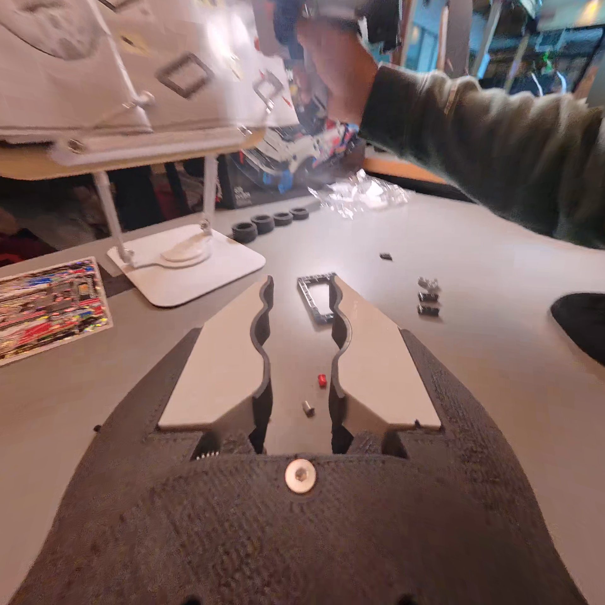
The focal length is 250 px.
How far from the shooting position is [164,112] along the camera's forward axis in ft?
0.87

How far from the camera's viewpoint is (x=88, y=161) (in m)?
0.23

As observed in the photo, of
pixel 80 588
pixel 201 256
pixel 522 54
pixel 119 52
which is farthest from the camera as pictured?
pixel 522 54

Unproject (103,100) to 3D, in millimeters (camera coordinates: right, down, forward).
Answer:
(-175, -178, 223)

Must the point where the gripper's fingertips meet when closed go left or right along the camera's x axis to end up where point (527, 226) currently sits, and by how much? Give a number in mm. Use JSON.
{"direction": "right", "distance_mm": 244}

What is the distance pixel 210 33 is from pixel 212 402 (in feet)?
1.39

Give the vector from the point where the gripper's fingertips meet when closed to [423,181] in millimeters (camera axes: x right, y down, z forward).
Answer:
(325, -312, 529)

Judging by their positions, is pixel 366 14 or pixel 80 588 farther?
pixel 366 14

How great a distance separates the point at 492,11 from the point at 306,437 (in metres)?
7.65

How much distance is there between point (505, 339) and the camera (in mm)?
264

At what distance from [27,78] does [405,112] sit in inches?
13.02

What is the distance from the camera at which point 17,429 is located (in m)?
0.19

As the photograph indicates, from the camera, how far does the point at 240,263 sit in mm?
381

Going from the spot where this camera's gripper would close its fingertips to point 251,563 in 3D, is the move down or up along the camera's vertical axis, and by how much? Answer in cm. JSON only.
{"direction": "down", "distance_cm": 5.5}

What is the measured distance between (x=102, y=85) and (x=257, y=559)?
0.34m

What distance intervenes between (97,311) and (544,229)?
502 mm

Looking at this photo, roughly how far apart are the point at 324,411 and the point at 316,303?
0.14m

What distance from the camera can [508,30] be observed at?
449.6cm

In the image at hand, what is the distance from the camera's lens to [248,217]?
0.54 metres

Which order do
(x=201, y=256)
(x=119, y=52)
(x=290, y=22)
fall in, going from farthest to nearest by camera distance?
1. (x=201, y=256)
2. (x=290, y=22)
3. (x=119, y=52)

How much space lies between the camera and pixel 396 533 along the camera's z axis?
0.141 feet

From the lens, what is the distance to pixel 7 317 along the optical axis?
11.29 inches

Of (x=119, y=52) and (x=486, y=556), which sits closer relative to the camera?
(x=486, y=556)

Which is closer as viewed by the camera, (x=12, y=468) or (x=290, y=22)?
(x=12, y=468)

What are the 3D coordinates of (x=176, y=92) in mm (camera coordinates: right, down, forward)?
(-135, -225, 272)

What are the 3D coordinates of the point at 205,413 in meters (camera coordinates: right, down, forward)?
(-0.025, 0.029, 0.065)

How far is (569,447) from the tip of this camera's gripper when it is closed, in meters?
0.23
